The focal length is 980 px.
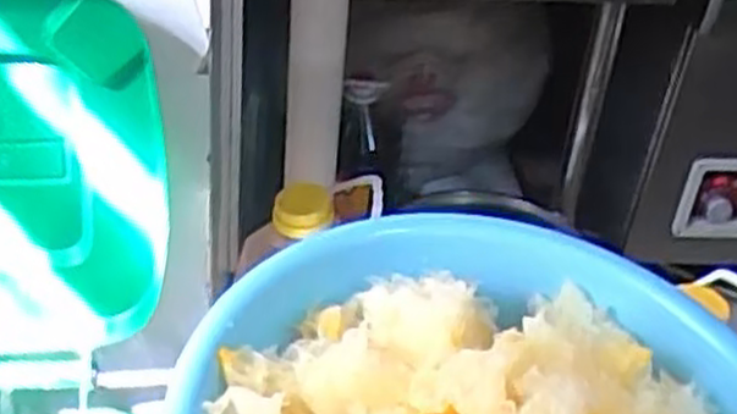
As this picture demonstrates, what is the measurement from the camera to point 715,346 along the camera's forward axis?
1.996ft

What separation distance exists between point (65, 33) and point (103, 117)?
91 millimetres

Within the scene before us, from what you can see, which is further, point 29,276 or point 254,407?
point 29,276

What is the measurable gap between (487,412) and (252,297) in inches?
5.87

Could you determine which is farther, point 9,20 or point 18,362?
point 18,362

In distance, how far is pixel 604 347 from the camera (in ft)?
1.911

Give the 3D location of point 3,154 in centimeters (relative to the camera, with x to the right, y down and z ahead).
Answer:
(-33.9, -4.8, 87.8)

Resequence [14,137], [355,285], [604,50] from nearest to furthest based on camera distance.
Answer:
[355,285], [14,137], [604,50]

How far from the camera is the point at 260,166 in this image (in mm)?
1389

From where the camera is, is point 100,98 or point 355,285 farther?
point 100,98

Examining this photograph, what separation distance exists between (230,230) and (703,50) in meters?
0.950

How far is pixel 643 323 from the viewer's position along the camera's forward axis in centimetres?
63.1

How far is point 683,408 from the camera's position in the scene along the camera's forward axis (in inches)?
22.66

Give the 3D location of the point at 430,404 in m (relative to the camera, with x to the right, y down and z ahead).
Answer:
(0.032, 0.104, 0.529)

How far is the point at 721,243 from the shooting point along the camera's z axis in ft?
5.821

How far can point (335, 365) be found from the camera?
54.4 centimetres

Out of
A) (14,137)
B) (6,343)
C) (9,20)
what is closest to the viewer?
(9,20)

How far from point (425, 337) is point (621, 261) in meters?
0.144

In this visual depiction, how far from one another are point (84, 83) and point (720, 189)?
1.226 m

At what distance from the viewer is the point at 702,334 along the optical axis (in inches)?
24.12

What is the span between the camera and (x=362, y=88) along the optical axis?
154.8 centimetres

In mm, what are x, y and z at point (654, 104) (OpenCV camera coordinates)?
(495, -180, 1750)

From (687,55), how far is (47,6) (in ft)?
3.822
